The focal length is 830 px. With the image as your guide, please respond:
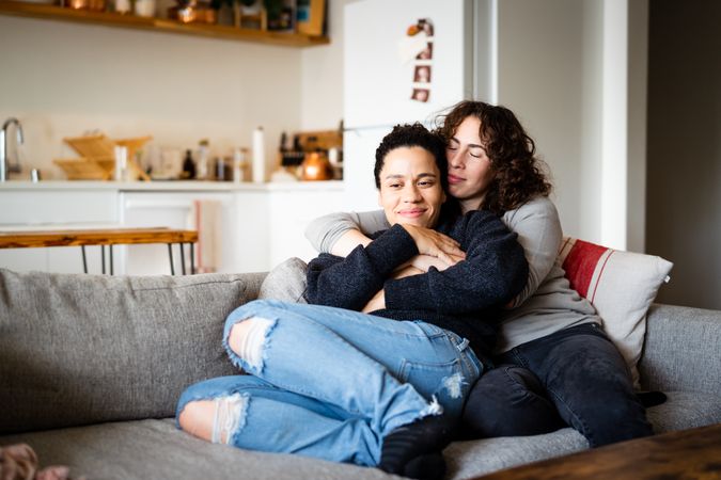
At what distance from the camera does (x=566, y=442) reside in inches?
73.3

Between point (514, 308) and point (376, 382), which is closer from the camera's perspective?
point (376, 382)

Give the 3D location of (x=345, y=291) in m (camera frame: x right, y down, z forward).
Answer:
(-0.04, 0.13, 2.02)

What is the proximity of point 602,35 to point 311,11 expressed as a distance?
2312mm

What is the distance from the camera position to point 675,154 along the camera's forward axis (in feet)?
18.1

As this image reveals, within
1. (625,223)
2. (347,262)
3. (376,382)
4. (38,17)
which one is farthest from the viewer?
(38,17)

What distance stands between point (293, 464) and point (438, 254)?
0.71 metres

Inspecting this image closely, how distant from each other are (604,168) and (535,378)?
8.76 feet

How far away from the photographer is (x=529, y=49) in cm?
433

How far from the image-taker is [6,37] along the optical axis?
5.13 metres

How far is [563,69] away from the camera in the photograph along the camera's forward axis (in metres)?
4.45

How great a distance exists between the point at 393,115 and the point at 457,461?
3126 mm

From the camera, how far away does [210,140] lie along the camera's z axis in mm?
5980

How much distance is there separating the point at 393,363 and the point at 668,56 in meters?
4.46

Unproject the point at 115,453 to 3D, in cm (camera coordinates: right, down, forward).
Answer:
(-49, 43, 167)

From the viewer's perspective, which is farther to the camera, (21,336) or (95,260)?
(95,260)

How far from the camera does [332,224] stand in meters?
2.33

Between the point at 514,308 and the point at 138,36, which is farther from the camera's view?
the point at 138,36

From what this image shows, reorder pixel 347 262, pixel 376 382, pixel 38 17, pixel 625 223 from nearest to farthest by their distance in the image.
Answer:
pixel 376 382
pixel 347 262
pixel 625 223
pixel 38 17

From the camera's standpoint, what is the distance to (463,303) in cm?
197

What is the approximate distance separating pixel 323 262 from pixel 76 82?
12.4 feet

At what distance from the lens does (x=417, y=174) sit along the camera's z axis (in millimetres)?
2195

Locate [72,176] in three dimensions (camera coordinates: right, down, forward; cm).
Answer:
(-183, -40, 527)
